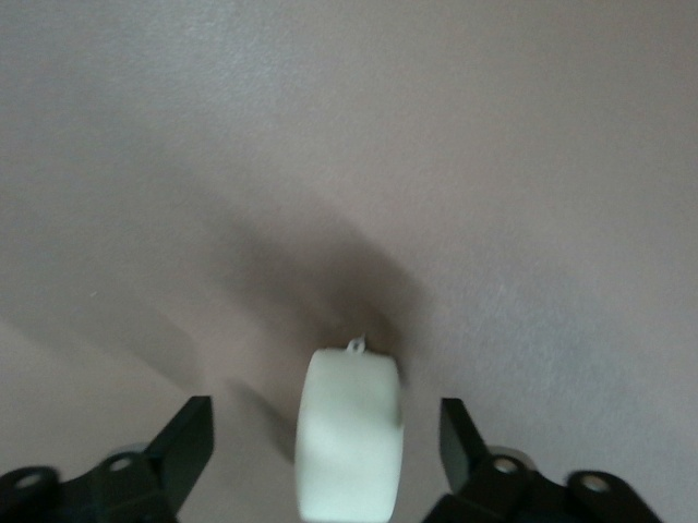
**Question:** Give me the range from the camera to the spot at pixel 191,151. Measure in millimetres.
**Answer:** approximately 150 millimeters

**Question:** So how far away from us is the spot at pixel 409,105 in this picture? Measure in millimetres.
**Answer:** approximately 150 millimeters

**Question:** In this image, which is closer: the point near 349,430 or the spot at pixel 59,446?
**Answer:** the point near 349,430

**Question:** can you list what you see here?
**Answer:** a pale rounded object with a small loop on its end, two black gripper fingers and a plain greyish surface.

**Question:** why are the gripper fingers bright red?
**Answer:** they aren't red, they're black

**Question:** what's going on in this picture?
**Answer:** a pale, rounded object with a small loop at its tip sits between two black gripper fingers, over a plain greyish surface with soft shadows.

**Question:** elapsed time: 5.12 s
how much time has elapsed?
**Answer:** 5.12 s

